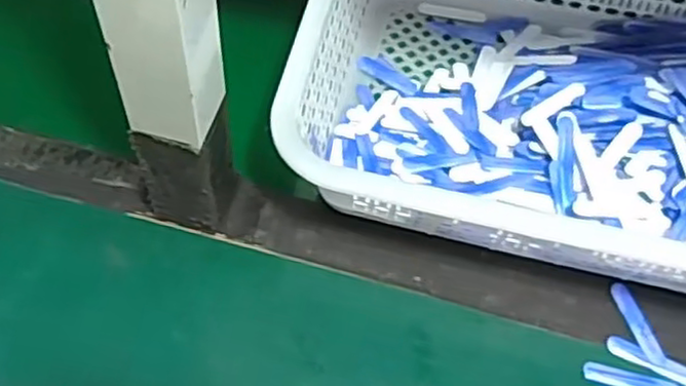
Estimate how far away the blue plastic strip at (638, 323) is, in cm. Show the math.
Edges: (615, 283), (659, 364)
Physical size ~ 5.3 cm
Size in the image = sqrt((659 - 615)**2 + (364 - 283)**2) = 92 px
Focal length ~ 710 px
Depth = focal length * physical size / size in the image = 710 * 5.3 / 92 = 40.9 cm
